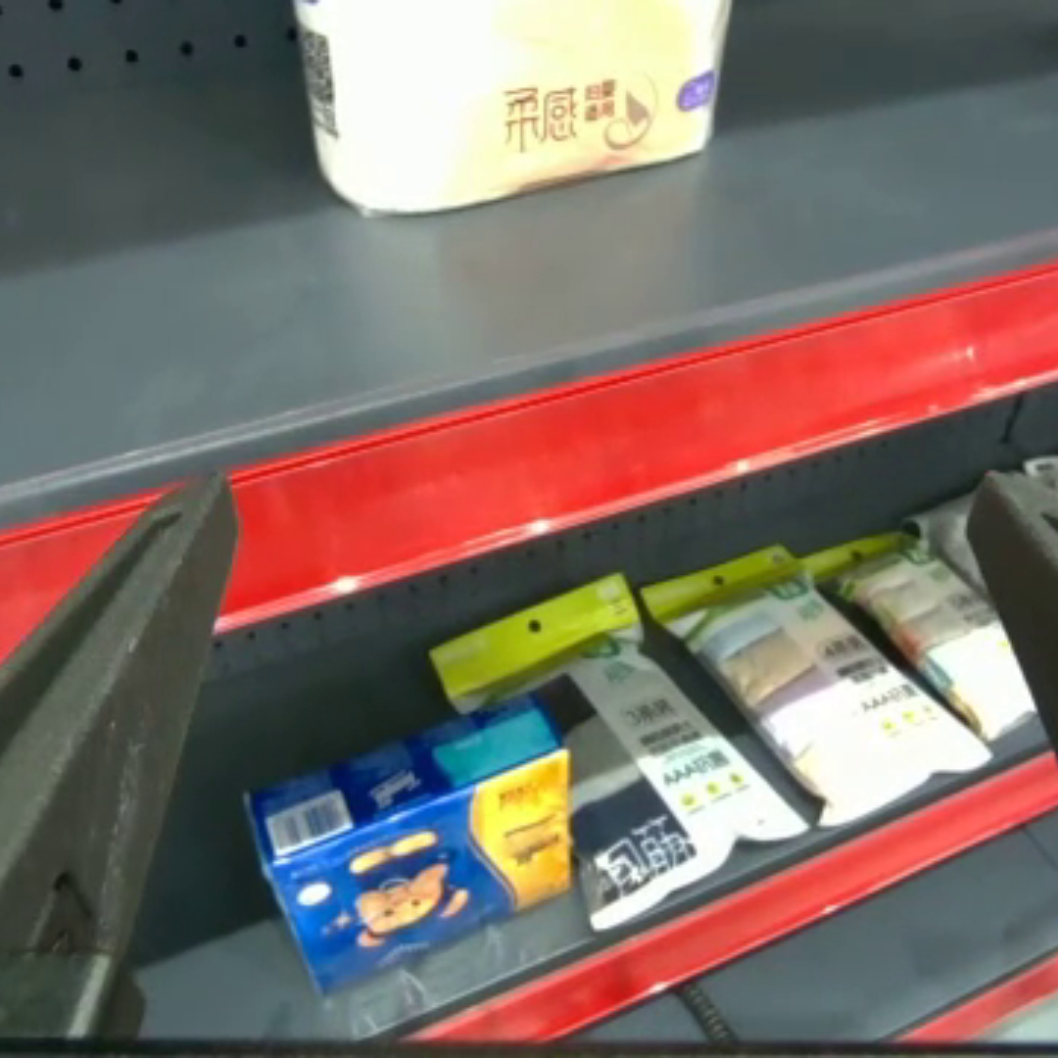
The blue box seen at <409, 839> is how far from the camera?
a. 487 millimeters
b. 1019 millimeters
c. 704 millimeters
a
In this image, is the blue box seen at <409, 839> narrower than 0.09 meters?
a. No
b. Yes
a
